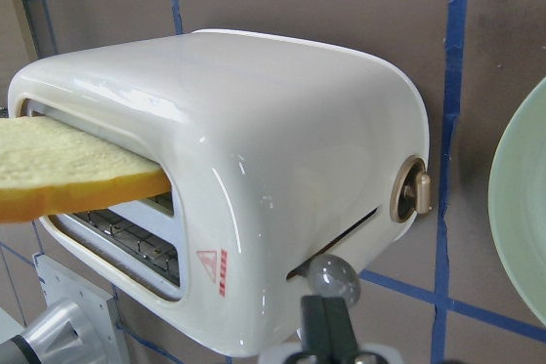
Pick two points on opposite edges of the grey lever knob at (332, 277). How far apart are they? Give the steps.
True size ≈ 2.4 cm
Opposite edges: (307, 267), (360, 289)
Apparent size = √((360 − 307)² + (289 − 267)²) = 57 px
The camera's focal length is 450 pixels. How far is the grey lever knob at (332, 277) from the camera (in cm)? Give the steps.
Depth = focal length × true size / apparent size = 450 × 2.4 / 57 = 18.9 cm
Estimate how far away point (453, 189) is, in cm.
29.0
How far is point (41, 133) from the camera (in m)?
0.231
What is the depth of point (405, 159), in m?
0.255
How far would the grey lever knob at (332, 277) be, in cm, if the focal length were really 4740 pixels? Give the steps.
Depth = focal length × true size / apparent size = 4740 × 2.4 / 57 = 199.6 cm
